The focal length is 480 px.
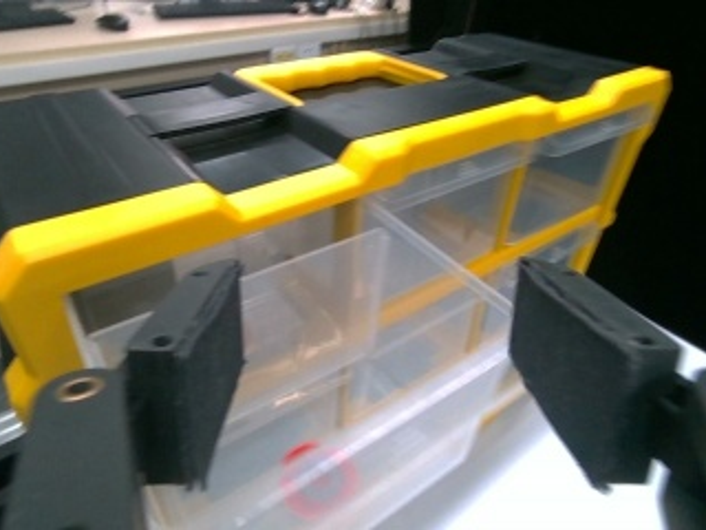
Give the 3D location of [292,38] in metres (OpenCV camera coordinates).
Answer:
(-0.169, -0.623, 1.310)

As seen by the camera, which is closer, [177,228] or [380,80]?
[177,228]

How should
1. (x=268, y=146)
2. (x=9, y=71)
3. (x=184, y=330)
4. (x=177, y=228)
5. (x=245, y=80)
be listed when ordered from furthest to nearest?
(x=9, y=71) > (x=245, y=80) > (x=268, y=146) > (x=177, y=228) > (x=184, y=330)

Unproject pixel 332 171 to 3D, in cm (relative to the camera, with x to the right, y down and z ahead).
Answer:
(-0.9, -3.8, 19.6)

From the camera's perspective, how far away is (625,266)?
0.913m

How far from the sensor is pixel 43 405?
63 mm

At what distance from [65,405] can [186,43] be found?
51.65 inches

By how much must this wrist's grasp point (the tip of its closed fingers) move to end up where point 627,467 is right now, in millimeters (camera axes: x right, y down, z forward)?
(39, 24, -37)

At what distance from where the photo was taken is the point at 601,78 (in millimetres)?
311

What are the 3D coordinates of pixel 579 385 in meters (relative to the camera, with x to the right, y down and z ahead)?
(0.039, 0.021, 0.084)

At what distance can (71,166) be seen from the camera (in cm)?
17.1

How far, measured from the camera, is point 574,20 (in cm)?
76.2

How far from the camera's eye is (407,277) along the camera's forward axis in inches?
7.61

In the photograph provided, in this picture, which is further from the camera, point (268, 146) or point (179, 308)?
point (268, 146)

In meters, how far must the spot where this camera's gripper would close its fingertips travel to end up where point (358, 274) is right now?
0.083

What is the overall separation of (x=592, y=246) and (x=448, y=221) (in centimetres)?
20.2

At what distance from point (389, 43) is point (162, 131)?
1437 millimetres

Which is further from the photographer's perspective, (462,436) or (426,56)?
(426,56)

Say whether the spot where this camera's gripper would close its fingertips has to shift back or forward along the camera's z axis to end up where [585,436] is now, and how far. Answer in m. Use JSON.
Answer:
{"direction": "back", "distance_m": 0.032}

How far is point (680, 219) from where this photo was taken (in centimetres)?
80.3

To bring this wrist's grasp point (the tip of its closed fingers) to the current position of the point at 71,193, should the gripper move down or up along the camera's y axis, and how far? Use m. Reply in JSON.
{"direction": "up", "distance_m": 0.032}

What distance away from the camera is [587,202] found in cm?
36.9

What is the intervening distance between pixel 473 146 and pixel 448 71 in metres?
0.093

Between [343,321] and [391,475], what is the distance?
0.208ft

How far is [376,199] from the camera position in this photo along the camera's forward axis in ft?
0.677

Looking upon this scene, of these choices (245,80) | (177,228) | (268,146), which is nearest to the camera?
(177,228)

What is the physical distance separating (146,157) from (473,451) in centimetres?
38.4
